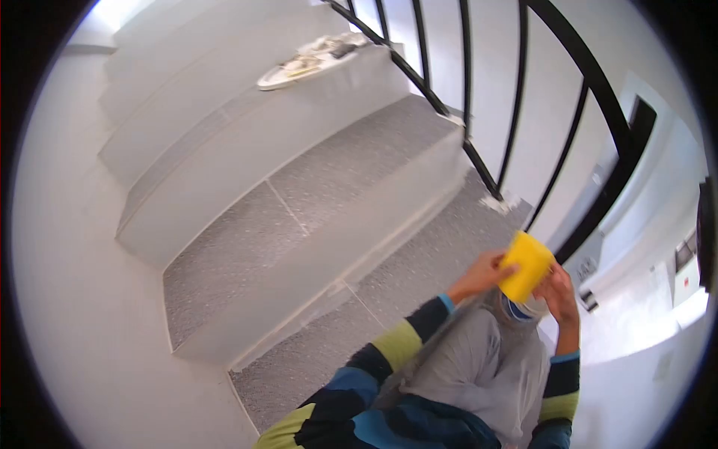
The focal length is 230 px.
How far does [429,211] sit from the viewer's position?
0.665 m

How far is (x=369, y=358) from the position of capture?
37.1cm

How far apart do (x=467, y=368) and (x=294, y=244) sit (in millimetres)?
532

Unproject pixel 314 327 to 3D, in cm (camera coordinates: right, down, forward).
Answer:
(-12.7, 24.1, 55.9)

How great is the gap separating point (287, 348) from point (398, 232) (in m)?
0.440

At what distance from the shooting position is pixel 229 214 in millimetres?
554

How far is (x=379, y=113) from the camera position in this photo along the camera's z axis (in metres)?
0.648

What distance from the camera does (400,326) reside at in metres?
0.402

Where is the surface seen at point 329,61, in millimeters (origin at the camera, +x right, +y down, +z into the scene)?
(-92, -466, 483)

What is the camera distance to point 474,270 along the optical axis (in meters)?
0.391

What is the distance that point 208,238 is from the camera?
523 millimetres

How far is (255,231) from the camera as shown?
493 mm

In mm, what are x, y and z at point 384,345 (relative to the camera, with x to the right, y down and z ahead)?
(38, 200, 382)

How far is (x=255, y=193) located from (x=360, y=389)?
530 millimetres

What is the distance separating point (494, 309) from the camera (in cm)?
66.1

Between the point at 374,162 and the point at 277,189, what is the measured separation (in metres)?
0.254

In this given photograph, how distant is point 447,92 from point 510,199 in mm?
386
